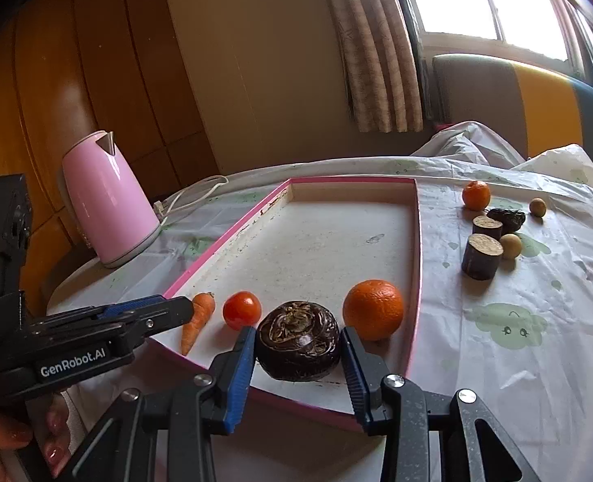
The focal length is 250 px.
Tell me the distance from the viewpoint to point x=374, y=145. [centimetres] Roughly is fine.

115cm.

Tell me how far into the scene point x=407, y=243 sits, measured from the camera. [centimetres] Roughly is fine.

23cm.

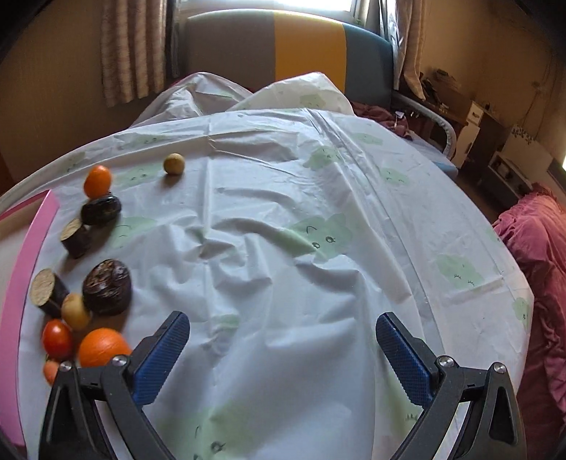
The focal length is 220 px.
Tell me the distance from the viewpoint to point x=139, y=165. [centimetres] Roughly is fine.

24cm.

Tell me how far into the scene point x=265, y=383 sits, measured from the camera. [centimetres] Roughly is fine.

10cm.

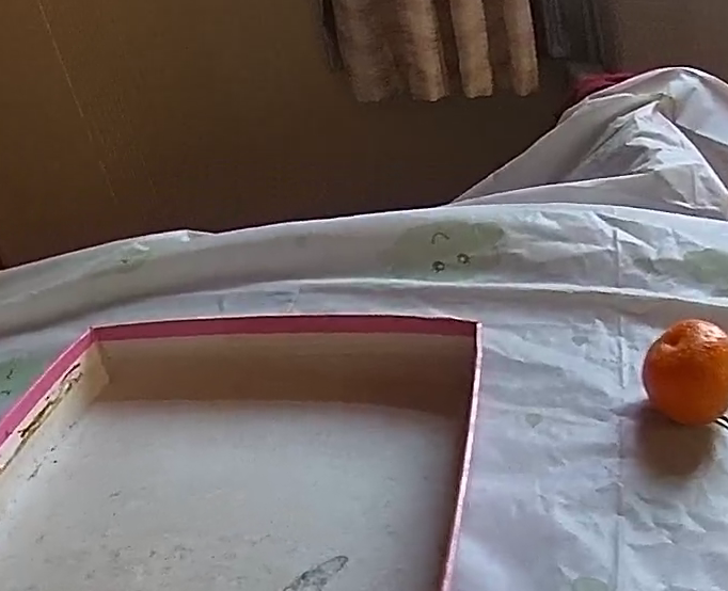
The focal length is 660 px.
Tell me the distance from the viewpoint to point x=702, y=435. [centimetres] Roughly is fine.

23cm.

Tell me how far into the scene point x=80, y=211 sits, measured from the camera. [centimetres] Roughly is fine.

150cm.

